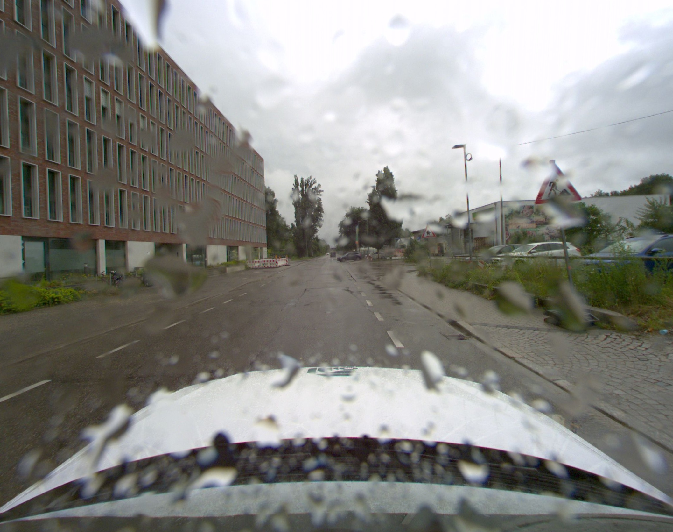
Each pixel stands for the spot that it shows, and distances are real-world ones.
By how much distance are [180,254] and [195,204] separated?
6.19 m

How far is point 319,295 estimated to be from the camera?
12072 millimetres

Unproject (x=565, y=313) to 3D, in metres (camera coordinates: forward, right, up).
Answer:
(6.00, 4.31, -0.87)

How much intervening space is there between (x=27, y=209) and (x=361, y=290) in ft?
60.8

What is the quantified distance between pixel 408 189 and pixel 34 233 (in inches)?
812

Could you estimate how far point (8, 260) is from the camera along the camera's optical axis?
48.9 ft

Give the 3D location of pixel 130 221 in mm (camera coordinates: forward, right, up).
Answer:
(23425, -16054, 3427)

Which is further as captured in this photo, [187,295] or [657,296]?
[187,295]

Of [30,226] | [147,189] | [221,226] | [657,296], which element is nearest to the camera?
[657,296]

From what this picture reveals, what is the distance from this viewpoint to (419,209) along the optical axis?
694 inches

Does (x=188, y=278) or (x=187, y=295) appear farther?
(x=188, y=278)

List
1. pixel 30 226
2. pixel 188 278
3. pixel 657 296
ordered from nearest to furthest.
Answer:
pixel 657 296, pixel 30 226, pixel 188 278

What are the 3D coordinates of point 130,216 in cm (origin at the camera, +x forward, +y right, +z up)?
(2351, -1612, 380)

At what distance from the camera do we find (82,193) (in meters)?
19.2

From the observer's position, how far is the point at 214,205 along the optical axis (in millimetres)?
38979

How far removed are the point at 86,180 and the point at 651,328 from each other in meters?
26.5

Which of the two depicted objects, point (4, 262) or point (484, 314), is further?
point (4, 262)

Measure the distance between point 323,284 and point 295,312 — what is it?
24.5 ft

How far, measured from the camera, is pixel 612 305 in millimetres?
6183

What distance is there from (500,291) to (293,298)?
262 inches

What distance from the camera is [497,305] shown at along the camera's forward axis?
27.1 ft

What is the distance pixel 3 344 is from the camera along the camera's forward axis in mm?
6351

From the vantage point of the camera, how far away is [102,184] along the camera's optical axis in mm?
20832
